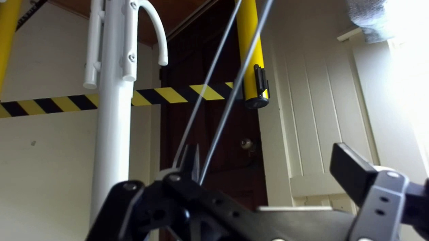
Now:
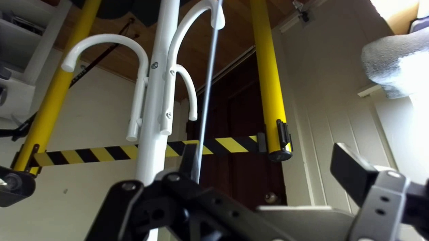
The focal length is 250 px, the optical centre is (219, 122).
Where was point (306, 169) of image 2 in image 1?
[281, 116]
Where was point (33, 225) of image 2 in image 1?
[2, 178]
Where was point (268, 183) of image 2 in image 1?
[244, 130]
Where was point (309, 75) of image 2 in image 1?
[289, 17]
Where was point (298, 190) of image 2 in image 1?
[273, 136]
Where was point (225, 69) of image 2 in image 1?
[199, 9]
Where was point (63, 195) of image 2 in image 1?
[31, 148]
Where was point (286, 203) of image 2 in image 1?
[261, 149]
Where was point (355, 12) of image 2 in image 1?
out of view
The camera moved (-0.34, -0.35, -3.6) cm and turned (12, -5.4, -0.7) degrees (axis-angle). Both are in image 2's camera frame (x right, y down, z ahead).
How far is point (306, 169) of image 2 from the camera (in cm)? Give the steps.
In image 1: (281, 116)
Lens distortion: small
Without the rotation = (281, 116) rotated by (-12, 5.4, 0.7) degrees = (308, 170)
Parallax in x = 308 − 306 = 2 px, too small to triangulate
Depth ≈ 113.6 cm
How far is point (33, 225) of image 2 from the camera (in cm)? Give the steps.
In image 1: (2, 178)
Lens distortion: small
Without the rotation = (2, 178) rotated by (-12, 5.4, 0.7) degrees = (27, 227)
Parallax in x = 27 − 33 = -6 px, too small to triangulate
Depth ≈ 133.1 cm
